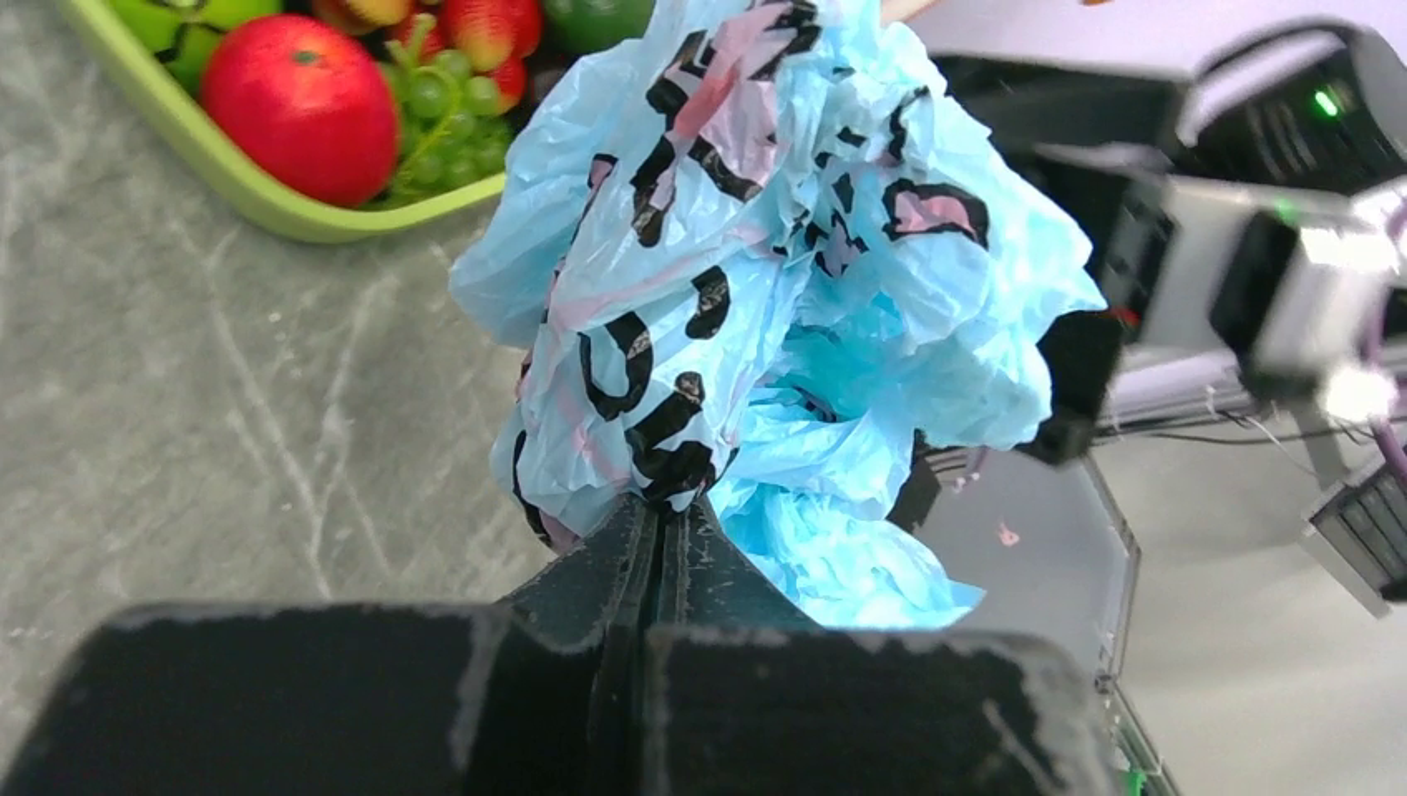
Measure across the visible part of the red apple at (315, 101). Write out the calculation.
Actual size ≈ 6.6 cm
Endpoints: (255, 162), (365, 51)
Apparent size = √((365 − 255)² + (162 − 51)²) = 156 px
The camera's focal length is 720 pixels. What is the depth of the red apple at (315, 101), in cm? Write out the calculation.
Distance = focal length × actual size / apparent size = 720 × 6.6 / 156 = 30.5 cm
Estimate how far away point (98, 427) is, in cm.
30.1
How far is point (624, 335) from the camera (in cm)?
11.5
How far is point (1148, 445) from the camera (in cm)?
106.8
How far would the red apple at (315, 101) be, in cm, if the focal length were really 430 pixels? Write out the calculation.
Distance = focal length × actual size / apparent size = 430 × 6.6 / 156 = 18.2 cm
